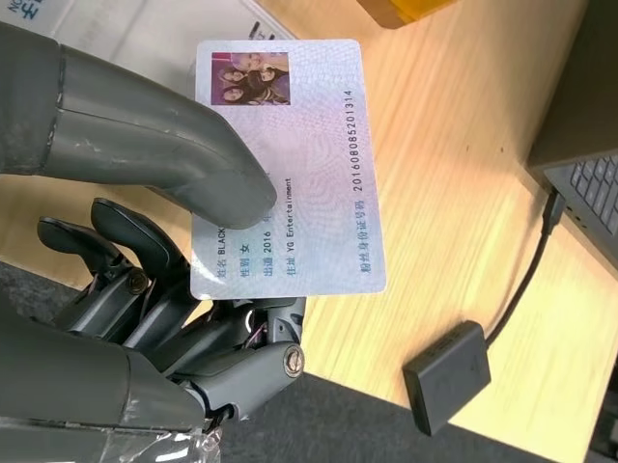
**camera to point (515, 22) distance pls
[A] 9.1 inches
[B] 17.0 inches**
B

**Please tell me whether point (402, 157) or point (527, 68) is farther from the camera.
[A] point (527, 68)
[B] point (402, 157)**
A

**between point (504, 327) and point (413, 317) which is further from camera
[A] point (504, 327)
[B] point (413, 317)**
A

**Depth of point (459, 368) from the viewer?
[A] 15.4 inches
[B] 10.2 inches
[C] 23.3 inches**
A

**From this vantage point, how far off is point (537, 41)?
[A] 17.8 inches
[B] 11.9 inches**
A

**How much is the distance from point (527, 68) to point (515, 22)?
[A] 1.8 inches
[B] 0.4 inches
[C] 0.9 inches
[D] 3.7 inches**
A

